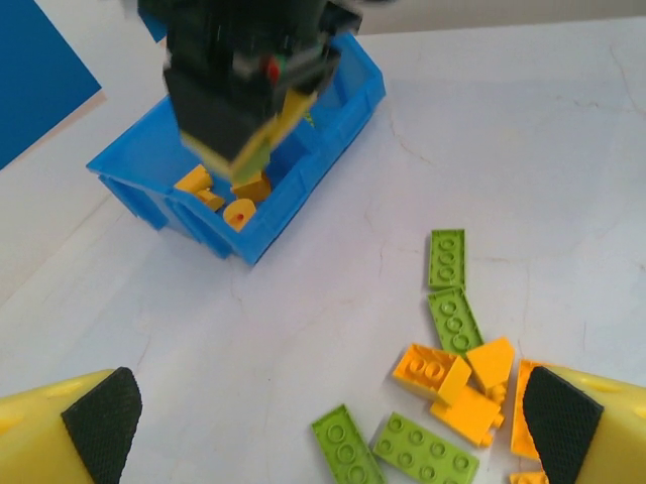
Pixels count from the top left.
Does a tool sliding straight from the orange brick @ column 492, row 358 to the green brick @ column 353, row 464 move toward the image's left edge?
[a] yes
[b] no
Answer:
a
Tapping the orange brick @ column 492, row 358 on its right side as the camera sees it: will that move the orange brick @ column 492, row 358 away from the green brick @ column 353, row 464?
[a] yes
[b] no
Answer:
b
